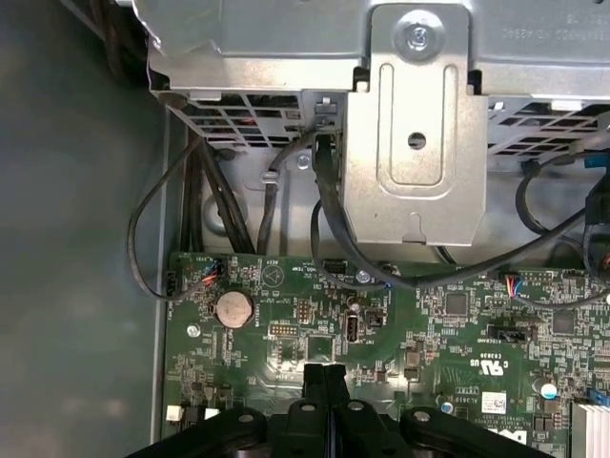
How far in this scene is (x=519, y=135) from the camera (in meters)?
0.175

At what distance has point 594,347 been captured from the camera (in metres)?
0.203

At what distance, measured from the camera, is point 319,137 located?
15.6cm

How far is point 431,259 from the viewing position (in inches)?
8.69

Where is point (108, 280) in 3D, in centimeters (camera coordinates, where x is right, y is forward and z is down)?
(-8.3, 16.0, 2.0)

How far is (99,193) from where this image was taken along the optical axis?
15.0 cm

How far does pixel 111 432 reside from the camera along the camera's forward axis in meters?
0.167

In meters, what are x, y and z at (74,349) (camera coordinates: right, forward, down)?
(-0.085, 0.139, 0.043)

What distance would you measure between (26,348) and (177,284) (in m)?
0.102

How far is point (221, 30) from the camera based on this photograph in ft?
0.443

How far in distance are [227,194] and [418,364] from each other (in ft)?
0.477

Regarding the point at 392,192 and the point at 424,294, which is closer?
the point at 392,192

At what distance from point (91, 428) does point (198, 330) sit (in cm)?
7.2

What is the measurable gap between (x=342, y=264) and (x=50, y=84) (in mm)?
152

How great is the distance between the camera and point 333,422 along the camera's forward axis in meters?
0.112

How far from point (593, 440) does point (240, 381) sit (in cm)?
18.8

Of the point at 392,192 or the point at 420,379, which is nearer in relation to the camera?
the point at 392,192

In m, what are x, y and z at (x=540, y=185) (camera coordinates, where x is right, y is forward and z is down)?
(0.141, 0.222, -0.028)

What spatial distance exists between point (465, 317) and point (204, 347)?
0.481 ft

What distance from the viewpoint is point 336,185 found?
14.4 cm

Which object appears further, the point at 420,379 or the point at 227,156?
the point at 227,156
